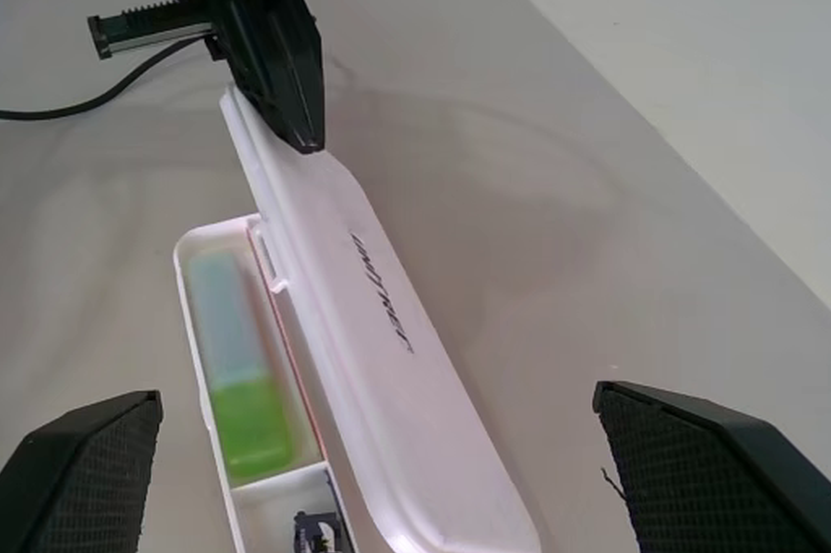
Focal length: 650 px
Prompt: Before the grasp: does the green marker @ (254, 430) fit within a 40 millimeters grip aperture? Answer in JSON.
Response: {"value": true}

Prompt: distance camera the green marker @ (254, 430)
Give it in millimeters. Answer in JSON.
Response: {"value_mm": 236}

